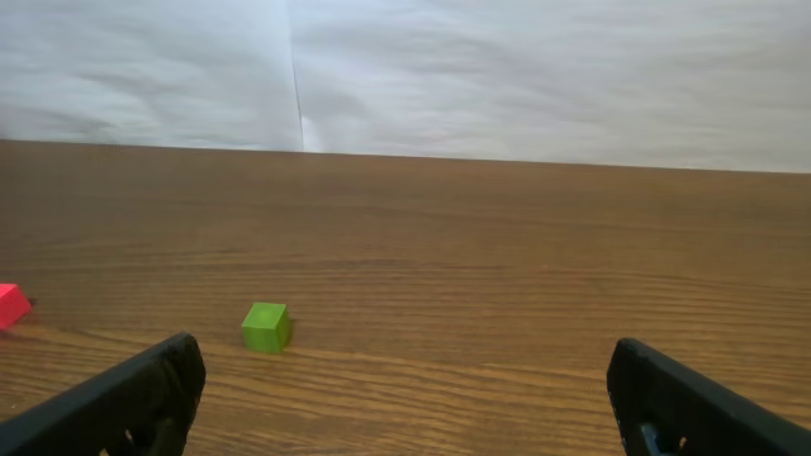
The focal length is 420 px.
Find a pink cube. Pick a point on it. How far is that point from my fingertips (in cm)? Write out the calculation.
Where the fingertips would meet: at (407, 355), depth ≈ 9.8 cm
Pink cube: at (10, 305), depth ≈ 33.7 cm
Forward = object depth - fingertip depth = 33.7 - 9.8 = 23.9 cm
Right of the fingertips ≈ -32.5 cm
Down from the fingertips ≈ 3.1 cm
Total distance = √(forward² + right² + down²) = √(23.9² + (-32.5)² + 3.1²) = 40.5 cm
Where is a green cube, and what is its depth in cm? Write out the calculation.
Position in the image: (266, 326)
Edges: (242, 325), (290, 329)
Apparent span = √((290 - 242)² + (329 - 325)²) = 48 px
Physical span ≈ 3.6 cm
Depth = focal length × physical span / apparent span = 420 × 3.6 / 48 = 31.5 cm
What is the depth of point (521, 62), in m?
0.547
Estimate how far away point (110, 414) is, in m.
0.069
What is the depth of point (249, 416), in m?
0.272
